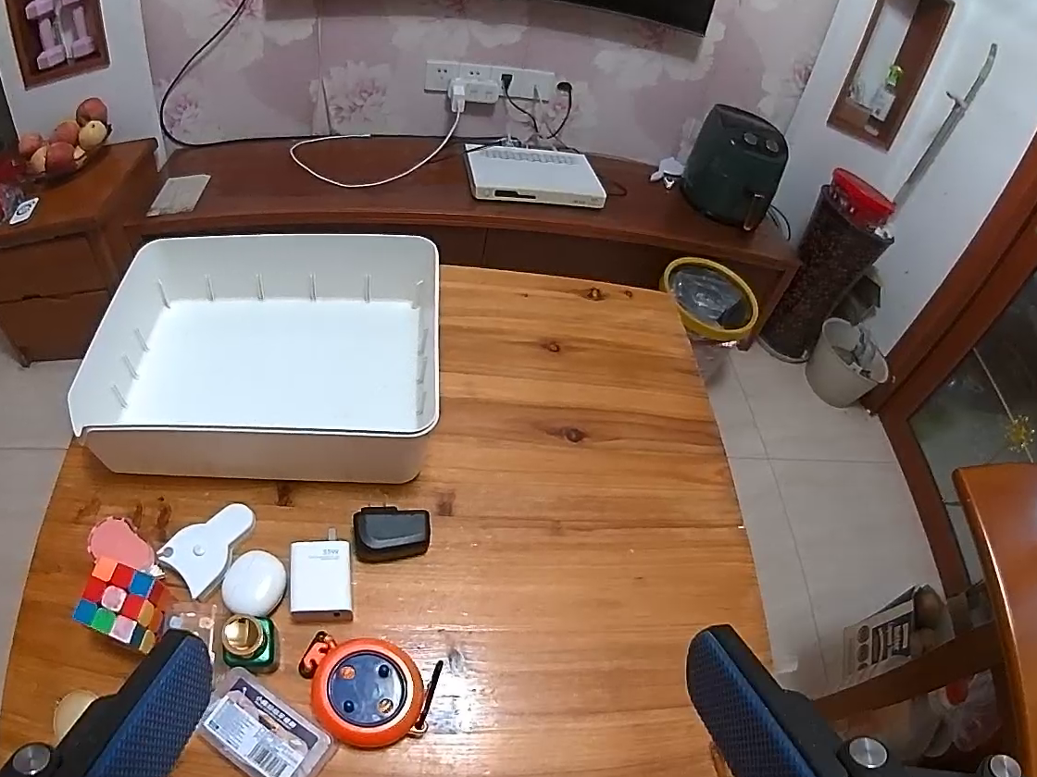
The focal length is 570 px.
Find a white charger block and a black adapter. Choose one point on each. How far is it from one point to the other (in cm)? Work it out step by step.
White charger block: pixel (319, 576), depth ≈ 39.8 cm
Black adapter: pixel (392, 534), depth ≈ 42.6 cm
Gap across the image ≈ 5.7 cm
Depth gap = 42.6 − 39.8 = 2.8 cm
Straight-line distance = √(gap across the image² + depth gap²) = √(5.7² + 2.8²) = 6.4 cm
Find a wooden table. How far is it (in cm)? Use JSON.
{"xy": [582, 462], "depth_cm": 50.5}
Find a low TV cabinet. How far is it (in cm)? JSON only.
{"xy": [443, 203], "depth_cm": 118.0}
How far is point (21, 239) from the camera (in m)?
0.935
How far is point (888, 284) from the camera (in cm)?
131.6
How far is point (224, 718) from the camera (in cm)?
33.1
